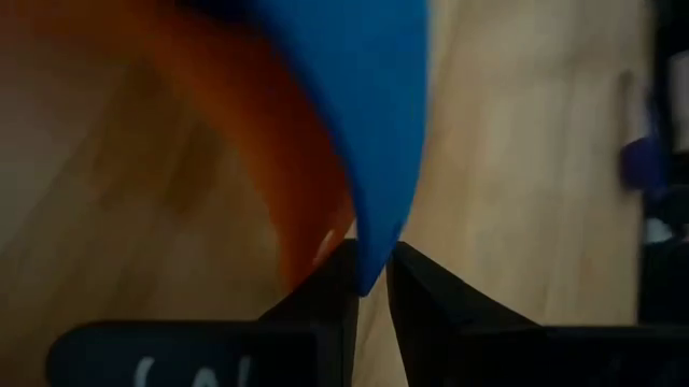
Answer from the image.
(1) Let me know the depth of pixel (x=560, y=289). Answer in metres. Return JSON.
Solution: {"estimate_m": 0.22}
(2) Depth of pixel (x=434, y=76) minus depth of pixel (x=157, y=122) (metres)? Return JSON.
Solution: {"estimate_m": 0.07}
(3) Pixel (x=291, y=280) to pixel (x=434, y=76), how far (metres)? Return JSON.
Solution: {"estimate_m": 0.11}
(4) Of pixel (x=644, y=259) and pixel (x=308, y=132), which lies nearer to the camera? Return JSON.
Solution: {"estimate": "pixel (x=308, y=132)"}
(5) quick q: pixel (x=214, y=260) under 0.05 meters from the cam? Return JSON.
Solution: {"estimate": false}
(6) How far away does pixel (x=291, y=280) sit from the point where this was shot (metres)? Return JSON.
Solution: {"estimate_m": 0.10}
